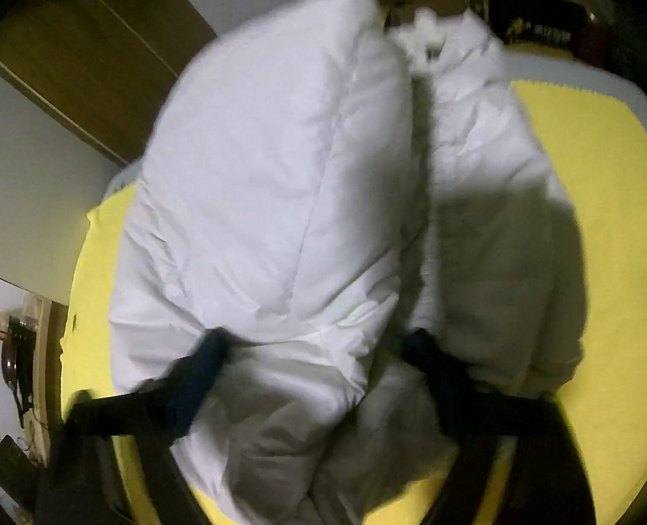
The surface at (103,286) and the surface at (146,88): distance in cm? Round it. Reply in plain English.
Roughly 87 cm.
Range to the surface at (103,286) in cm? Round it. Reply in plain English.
I'd estimate 42 cm.
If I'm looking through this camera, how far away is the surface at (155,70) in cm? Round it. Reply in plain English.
Close to 74 cm.
